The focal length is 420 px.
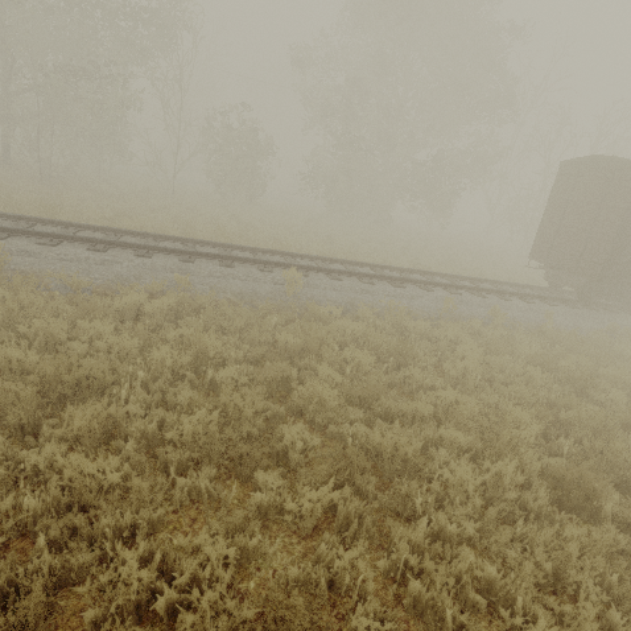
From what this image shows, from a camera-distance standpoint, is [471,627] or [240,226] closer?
[471,627]

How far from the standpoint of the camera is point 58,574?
323cm

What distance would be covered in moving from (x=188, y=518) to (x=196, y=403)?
1.29 metres

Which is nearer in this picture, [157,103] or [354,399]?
[354,399]

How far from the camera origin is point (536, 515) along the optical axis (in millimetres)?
4852

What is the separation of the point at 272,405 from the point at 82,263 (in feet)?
21.3

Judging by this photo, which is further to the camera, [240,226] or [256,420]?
[240,226]

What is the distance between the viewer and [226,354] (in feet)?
23.8

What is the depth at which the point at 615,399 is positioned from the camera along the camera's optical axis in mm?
7891

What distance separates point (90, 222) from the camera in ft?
49.0

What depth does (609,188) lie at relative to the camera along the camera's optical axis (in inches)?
521

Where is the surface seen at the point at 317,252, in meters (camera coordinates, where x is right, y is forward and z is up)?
(0.14, 17.11, 2.47)

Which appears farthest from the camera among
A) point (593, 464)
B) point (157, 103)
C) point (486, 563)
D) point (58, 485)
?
point (157, 103)

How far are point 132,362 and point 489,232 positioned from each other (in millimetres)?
34897

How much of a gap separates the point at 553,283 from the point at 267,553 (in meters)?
15.8

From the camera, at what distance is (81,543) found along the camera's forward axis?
3469 millimetres

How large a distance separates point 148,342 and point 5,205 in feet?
36.0

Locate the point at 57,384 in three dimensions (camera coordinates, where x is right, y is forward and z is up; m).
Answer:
(-3.28, 5.69, -0.91)

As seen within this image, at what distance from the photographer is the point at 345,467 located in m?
5.08

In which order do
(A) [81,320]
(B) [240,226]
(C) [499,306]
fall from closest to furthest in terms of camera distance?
1. (A) [81,320]
2. (C) [499,306]
3. (B) [240,226]

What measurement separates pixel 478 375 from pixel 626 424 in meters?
2.62

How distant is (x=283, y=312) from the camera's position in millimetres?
9739

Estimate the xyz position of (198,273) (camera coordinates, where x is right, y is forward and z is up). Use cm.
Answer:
(-281, 1066, 98)
